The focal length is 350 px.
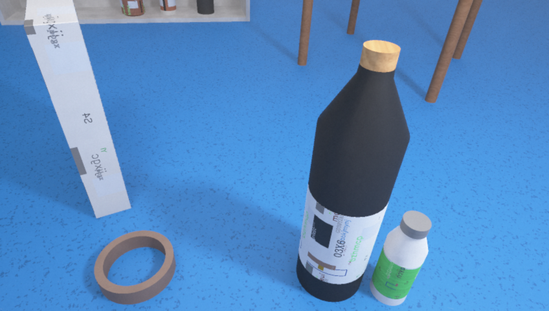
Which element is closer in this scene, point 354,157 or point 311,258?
point 354,157

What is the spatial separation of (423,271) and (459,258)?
66mm

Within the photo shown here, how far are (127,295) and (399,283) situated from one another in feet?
1.052

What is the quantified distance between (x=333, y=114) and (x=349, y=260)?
0.572ft

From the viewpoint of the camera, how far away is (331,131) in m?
0.309

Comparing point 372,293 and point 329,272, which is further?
point 372,293

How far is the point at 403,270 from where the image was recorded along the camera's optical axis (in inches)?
15.47

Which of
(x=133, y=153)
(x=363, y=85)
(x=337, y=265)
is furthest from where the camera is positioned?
(x=133, y=153)

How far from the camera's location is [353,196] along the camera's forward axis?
0.327 meters

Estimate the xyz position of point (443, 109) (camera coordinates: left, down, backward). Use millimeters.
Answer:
(-419, -113, -860)

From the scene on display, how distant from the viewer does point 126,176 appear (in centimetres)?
60.7

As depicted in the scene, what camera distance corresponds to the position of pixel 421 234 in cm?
36.8

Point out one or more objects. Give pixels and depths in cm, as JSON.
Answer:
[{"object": "box", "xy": [76, 100], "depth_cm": 41.9}, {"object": "bottle", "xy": [401, 258], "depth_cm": 38.5}]

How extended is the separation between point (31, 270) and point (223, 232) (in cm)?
25.2

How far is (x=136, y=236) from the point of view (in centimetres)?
47.4

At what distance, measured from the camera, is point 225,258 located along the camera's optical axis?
48.1 cm

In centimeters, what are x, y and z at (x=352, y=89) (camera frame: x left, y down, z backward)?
(-6.7, -5.7, -29.9)

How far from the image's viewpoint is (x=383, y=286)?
424 millimetres
